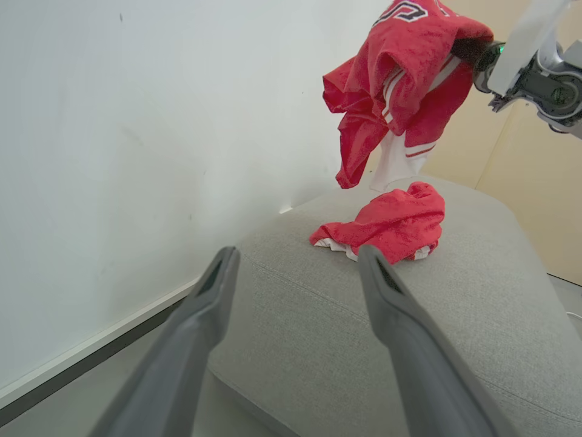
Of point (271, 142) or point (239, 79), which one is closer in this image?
point (239, 79)

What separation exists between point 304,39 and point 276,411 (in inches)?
33.27

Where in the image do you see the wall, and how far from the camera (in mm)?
[55,152], 385 mm

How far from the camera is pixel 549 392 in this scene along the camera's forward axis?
0.997 feet

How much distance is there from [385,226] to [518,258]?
0.995 feet

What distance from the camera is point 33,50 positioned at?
0.328 metres

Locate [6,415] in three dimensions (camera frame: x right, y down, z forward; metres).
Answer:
(-0.449, 0.310, 0.424)

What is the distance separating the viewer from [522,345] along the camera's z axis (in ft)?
1.128

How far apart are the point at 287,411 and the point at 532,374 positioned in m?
0.316

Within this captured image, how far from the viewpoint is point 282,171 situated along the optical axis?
95.3 cm

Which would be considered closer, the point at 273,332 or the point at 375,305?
the point at 375,305

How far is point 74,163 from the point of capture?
409 millimetres

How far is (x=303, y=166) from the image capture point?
3.514ft

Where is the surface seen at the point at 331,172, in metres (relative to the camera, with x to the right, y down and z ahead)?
(0.182, -0.209, 1.344)

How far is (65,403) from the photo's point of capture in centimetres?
47.6

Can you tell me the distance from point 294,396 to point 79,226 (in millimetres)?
408

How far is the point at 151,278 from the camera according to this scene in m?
0.619

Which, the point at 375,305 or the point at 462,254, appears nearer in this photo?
the point at 375,305
